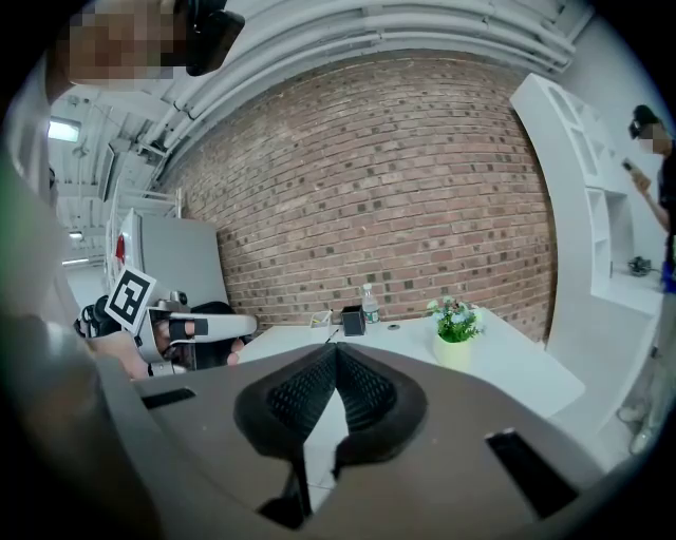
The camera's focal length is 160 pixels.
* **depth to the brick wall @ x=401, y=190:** 0.686 m
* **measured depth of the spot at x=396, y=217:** 0.710 m
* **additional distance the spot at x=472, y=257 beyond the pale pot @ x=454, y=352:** 0.272 m
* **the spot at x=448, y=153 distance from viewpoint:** 0.596 m
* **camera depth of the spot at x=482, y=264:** 0.624 m
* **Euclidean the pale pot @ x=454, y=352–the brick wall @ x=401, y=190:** 0.692 m
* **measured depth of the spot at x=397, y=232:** 0.717 m
